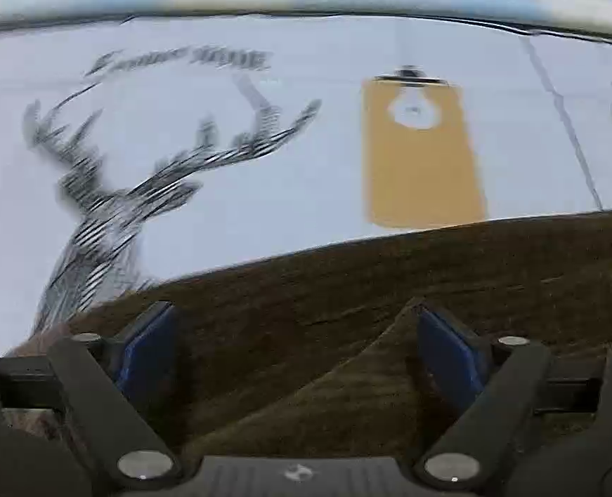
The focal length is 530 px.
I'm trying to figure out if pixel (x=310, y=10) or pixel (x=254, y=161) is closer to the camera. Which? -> pixel (x=254, y=161)
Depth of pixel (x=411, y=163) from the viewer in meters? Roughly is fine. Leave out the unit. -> 0.27
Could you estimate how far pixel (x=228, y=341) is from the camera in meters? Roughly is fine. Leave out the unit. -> 0.19
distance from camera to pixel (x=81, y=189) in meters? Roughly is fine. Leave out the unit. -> 0.26
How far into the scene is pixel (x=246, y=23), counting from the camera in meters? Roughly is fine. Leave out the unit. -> 0.36
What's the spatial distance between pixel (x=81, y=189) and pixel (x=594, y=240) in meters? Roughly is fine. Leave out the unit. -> 0.26
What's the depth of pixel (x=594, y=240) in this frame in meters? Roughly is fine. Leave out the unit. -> 0.22
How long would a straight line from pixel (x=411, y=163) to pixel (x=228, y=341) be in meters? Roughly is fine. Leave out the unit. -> 0.14
